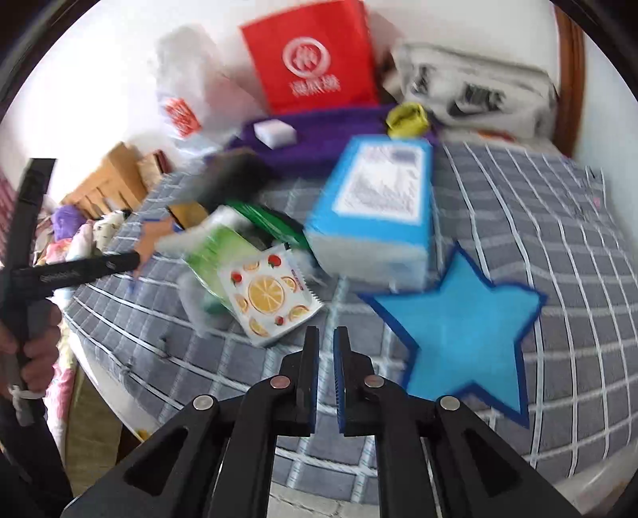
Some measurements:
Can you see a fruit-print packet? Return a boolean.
True
